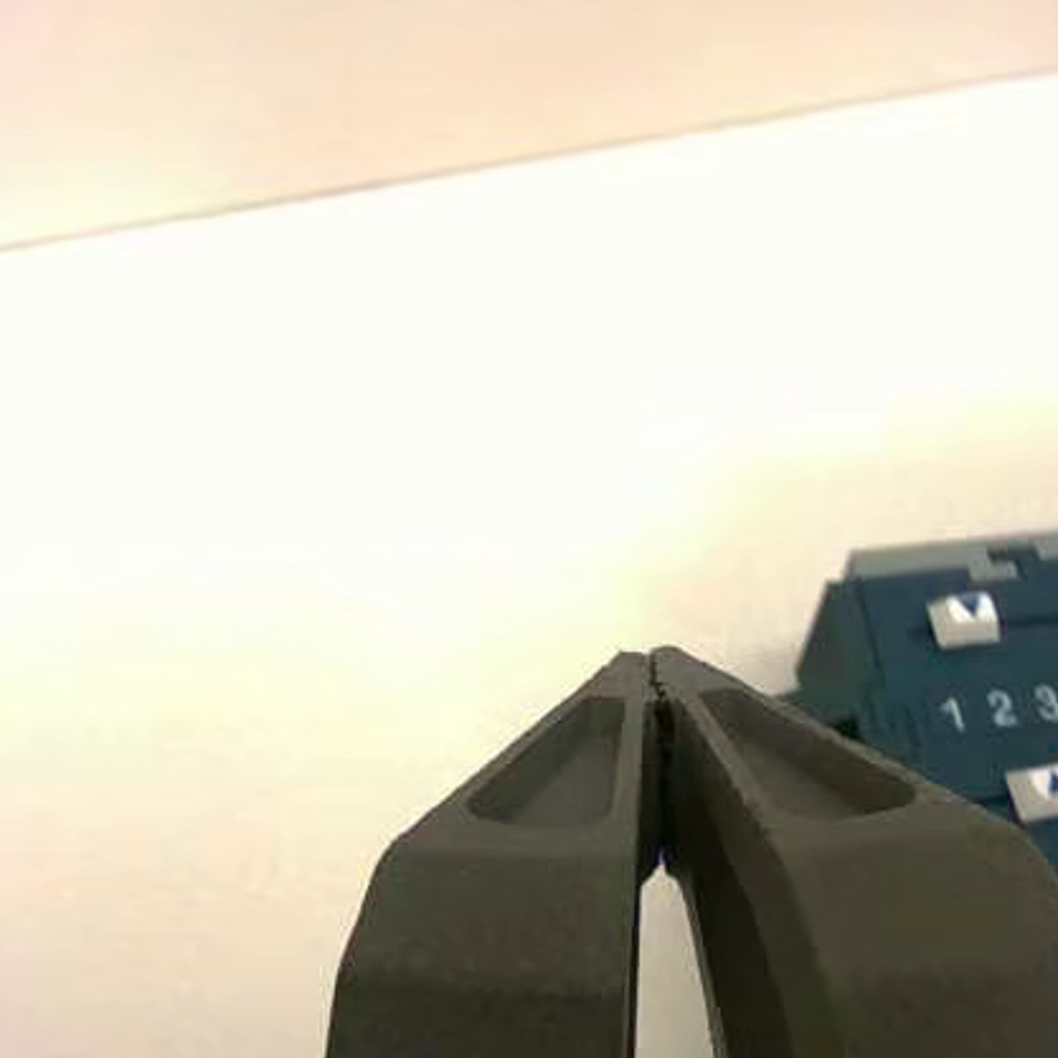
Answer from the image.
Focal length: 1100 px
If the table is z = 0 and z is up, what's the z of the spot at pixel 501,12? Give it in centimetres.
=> approx. 9.6 cm
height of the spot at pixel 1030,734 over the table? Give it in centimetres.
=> approx. 8.9 cm
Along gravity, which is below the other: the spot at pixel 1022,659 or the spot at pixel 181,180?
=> the spot at pixel 181,180
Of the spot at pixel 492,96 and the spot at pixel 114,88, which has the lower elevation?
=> the spot at pixel 492,96
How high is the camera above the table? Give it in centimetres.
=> approx. 41.9 cm
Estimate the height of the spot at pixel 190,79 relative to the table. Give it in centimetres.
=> approx. 8.8 cm
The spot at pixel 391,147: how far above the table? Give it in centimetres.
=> approx. 2.8 cm
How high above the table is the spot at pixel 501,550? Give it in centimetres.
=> approx. 0.0 cm
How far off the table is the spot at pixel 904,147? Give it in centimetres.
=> approx. 0.0 cm
